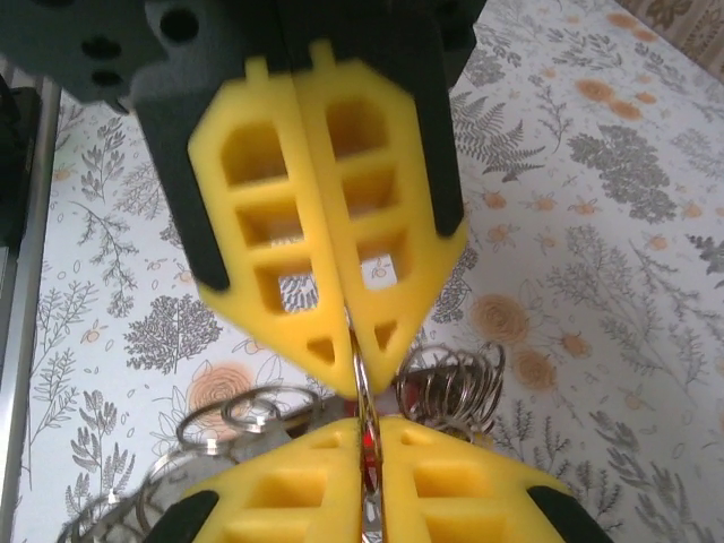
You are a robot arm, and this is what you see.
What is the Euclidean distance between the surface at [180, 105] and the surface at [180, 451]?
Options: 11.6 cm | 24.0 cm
24.0 cm
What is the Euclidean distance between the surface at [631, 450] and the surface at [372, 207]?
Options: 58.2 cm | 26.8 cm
26.8 cm
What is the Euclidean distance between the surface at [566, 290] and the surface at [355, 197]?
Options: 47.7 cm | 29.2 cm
29.2 cm
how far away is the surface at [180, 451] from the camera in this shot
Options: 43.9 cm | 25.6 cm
25.6 cm
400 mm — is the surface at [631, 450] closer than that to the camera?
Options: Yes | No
Yes
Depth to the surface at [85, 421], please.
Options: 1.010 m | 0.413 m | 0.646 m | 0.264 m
0.264 m
